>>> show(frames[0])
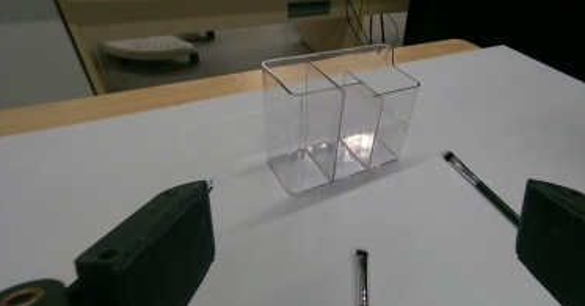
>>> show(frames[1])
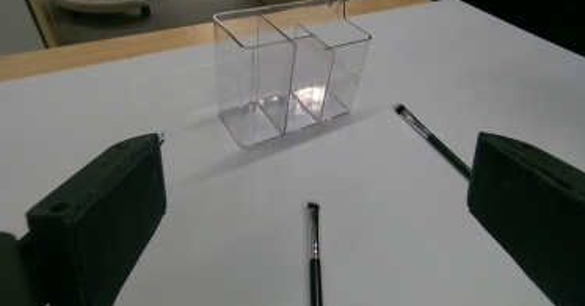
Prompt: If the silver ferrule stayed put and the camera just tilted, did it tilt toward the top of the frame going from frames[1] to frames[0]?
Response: yes

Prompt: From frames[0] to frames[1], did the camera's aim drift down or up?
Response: down

